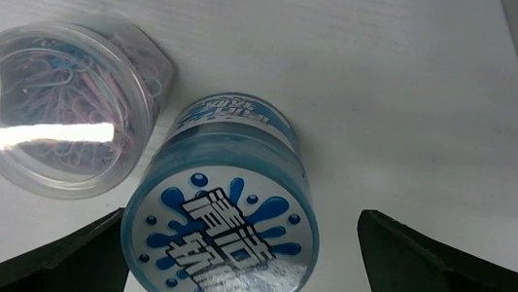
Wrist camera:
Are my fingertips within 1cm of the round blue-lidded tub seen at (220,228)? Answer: No.
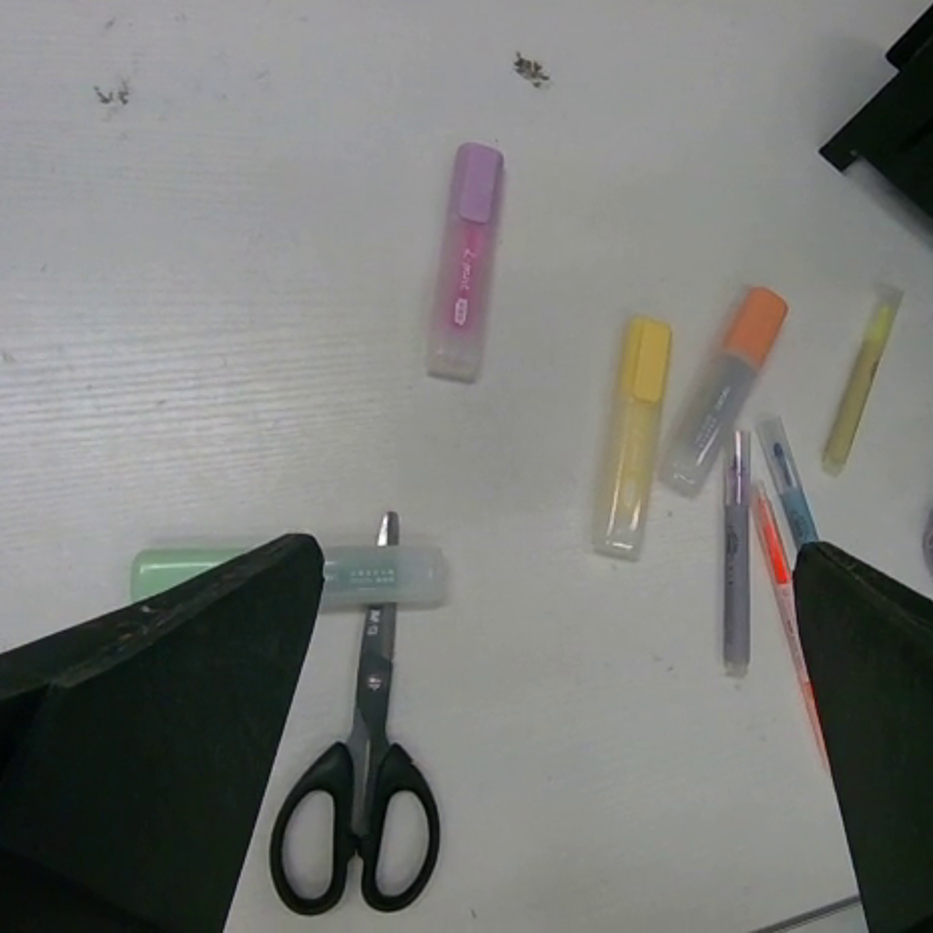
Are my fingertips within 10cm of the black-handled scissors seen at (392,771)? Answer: No.
